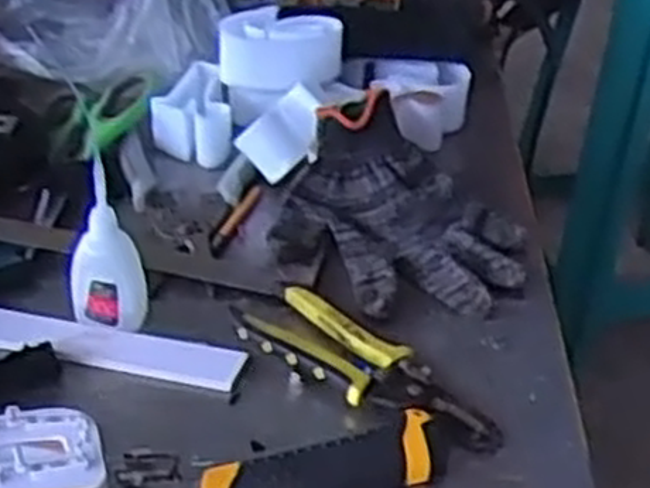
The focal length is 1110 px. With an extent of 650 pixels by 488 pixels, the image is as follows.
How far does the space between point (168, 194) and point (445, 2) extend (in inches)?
14.73

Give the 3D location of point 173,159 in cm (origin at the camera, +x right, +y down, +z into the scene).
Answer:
(-11.5, -6.4, 84.4)

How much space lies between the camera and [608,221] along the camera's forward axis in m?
1.884

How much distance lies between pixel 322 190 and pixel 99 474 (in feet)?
1.005

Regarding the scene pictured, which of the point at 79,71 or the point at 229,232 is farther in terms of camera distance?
the point at 79,71

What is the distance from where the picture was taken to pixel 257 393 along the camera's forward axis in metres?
0.644

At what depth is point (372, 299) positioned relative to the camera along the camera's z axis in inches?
27.65

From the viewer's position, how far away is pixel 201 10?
3.091 ft

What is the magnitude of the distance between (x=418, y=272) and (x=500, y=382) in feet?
0.362

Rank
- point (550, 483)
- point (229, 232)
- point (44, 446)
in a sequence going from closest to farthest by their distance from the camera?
point (44, 446)
point (550, 483)
point (229, 232)

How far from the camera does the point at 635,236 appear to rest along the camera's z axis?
6.596ft

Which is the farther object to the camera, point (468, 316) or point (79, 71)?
point (79, 71)

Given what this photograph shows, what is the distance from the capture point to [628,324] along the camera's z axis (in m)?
1.846

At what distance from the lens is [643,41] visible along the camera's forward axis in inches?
63.09

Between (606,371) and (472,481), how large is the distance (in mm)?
1284

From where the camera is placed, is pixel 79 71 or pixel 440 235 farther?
pixel 79 71

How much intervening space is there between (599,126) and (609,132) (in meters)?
0.037

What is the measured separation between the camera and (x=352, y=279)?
0.726 m

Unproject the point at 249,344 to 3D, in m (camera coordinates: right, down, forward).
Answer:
(-0.044, 0.059, 0.652)

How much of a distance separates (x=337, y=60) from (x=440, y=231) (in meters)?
0.186

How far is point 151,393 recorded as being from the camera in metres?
0.634

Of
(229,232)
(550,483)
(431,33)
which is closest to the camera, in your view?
(550,483)

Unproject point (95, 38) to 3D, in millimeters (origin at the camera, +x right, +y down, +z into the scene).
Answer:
(-194, -173, 944)
